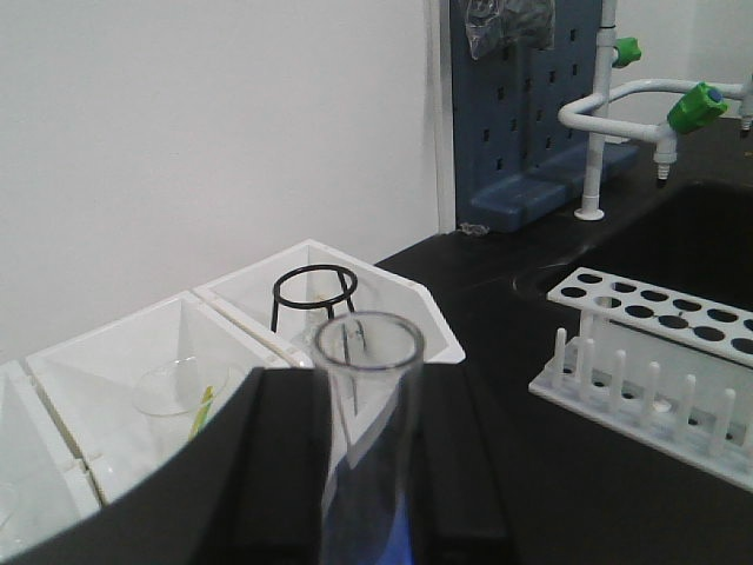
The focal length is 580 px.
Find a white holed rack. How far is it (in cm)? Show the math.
Location: (657, 367)
Opposite edges: (637, 439), (678, 292)
Size in the image = sqrt((678 - 637)^2 + (439 - 292)^2) = 153 px
Real size: about 13.9 cm
Distance = focal length * real size / size in the image = 580 * 13.9 / 153 = 52.7 cm
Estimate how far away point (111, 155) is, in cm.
57.4
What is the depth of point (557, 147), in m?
1.05
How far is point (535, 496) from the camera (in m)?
0.08
